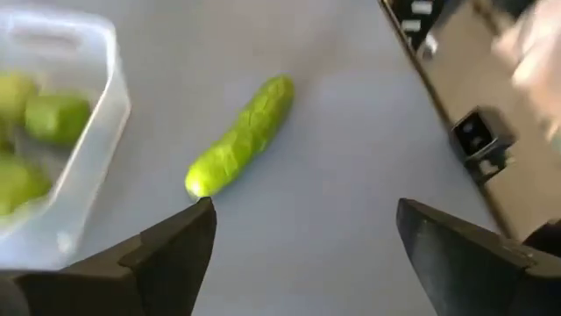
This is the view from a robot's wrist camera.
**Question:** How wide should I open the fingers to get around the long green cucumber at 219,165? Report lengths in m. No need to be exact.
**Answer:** Just about 0.03 meters.

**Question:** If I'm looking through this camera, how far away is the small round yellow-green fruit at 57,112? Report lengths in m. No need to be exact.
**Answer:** Maybe 0.23 meters.

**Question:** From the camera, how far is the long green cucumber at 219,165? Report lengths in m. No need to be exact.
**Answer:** That's 0.24 meters.

